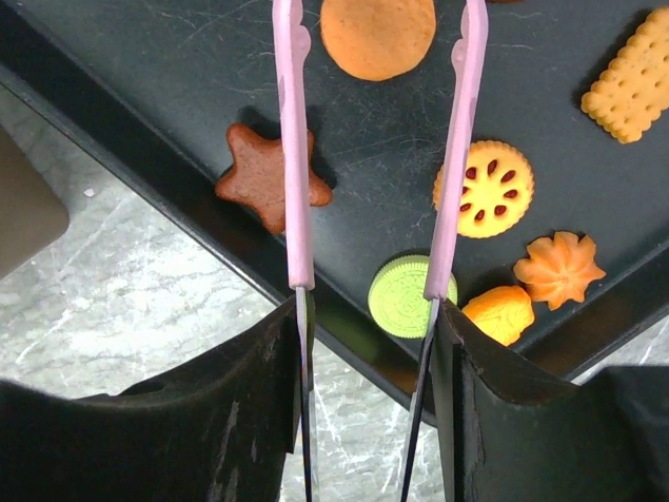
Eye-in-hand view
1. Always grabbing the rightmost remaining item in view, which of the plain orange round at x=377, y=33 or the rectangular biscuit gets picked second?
the plain orange round
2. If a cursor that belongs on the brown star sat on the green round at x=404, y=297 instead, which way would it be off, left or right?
right
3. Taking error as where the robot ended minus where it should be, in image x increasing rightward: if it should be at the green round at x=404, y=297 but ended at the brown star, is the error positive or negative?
negative
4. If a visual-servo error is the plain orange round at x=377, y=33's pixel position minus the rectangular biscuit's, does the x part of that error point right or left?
left
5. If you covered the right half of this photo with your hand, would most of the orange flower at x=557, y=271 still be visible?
no
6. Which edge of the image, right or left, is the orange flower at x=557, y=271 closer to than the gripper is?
right
